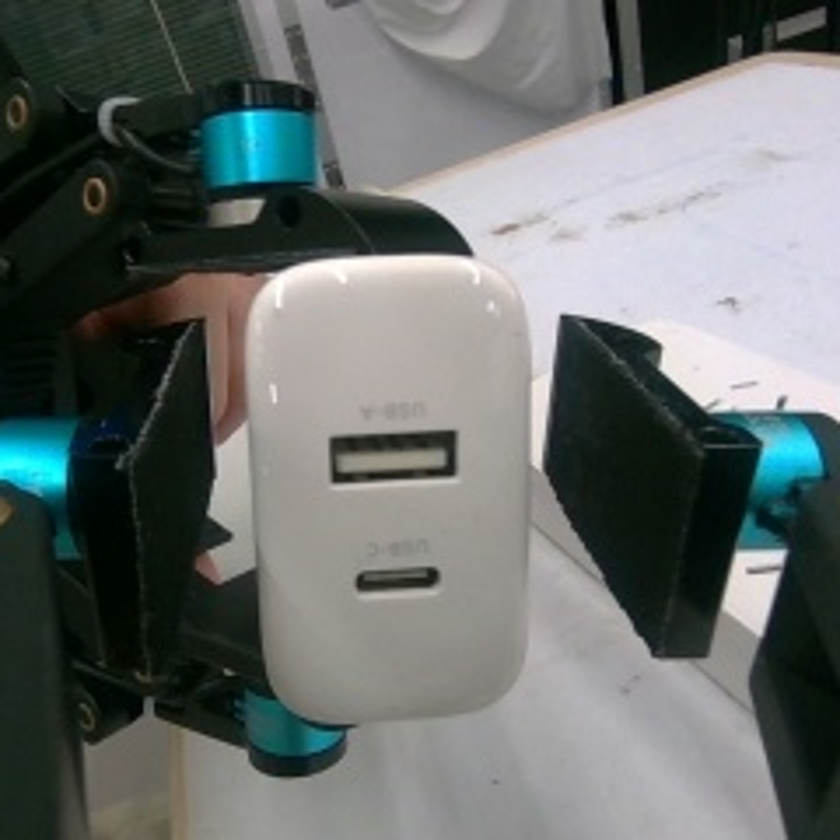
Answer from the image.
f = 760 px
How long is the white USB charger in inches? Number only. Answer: 1.8
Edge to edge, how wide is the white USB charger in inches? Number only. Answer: 1.0
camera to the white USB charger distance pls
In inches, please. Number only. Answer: 2.9
